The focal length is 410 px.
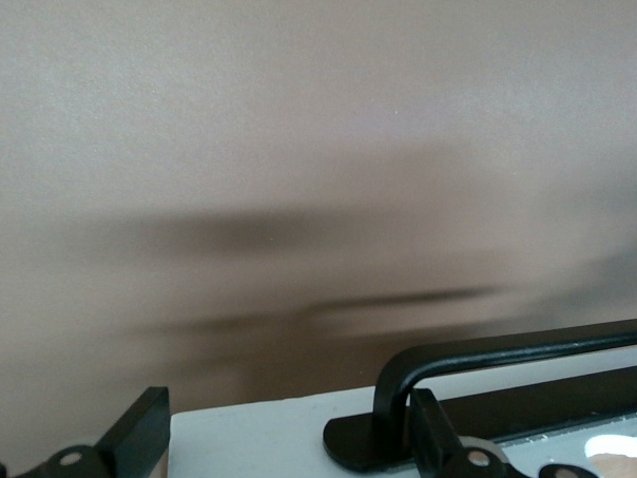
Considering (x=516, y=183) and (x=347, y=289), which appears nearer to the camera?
(x=347, y=289)

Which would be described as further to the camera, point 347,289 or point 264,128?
point 347,289

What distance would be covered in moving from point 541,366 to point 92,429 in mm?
276

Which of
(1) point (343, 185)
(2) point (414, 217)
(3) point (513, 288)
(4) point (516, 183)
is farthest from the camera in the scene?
(3) point (513, 288)

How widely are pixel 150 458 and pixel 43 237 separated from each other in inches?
6.51

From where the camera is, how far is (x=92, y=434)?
0.27 meters

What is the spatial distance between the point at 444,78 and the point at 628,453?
0.25 metres

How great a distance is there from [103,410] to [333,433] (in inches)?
7.27

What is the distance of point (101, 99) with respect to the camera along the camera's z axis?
0.766 feet

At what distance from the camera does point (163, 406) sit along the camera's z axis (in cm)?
14.4

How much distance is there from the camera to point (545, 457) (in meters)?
0.16

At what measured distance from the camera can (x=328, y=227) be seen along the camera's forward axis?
29.5 cm

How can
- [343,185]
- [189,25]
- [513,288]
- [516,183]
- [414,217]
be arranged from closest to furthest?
[189,25] → [343,185] → [414,217] → [516,183] → [513,288]

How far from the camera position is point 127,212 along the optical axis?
0.818ft

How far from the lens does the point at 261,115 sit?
264 mm

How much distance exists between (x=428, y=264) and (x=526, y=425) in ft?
0.57

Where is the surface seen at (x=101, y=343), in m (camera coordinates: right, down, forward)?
(-0.139, 0.067, 0.259)

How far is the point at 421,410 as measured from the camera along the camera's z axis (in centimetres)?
13.1

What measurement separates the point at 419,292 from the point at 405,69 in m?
0.17

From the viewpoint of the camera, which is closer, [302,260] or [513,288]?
[302,260]

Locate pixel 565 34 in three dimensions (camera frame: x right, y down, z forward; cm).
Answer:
(19.9, -16.5, 32.9)

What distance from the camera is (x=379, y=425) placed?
16.3 centimetres

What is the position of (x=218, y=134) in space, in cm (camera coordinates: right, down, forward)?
(-6.3, -6.6, 25.8)
